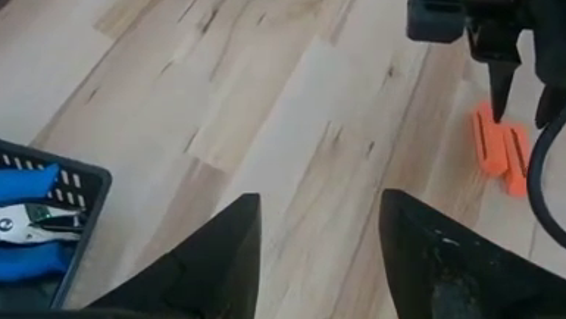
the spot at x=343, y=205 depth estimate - 34.5 cm
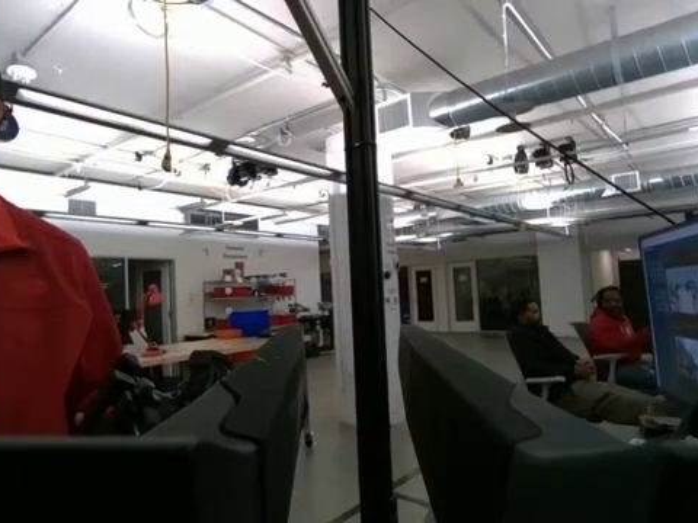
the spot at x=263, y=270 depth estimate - 529.8 cm
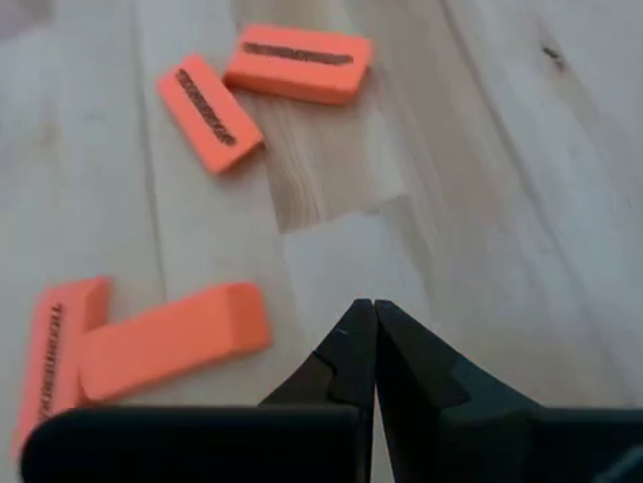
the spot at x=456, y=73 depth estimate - 14.6 cm
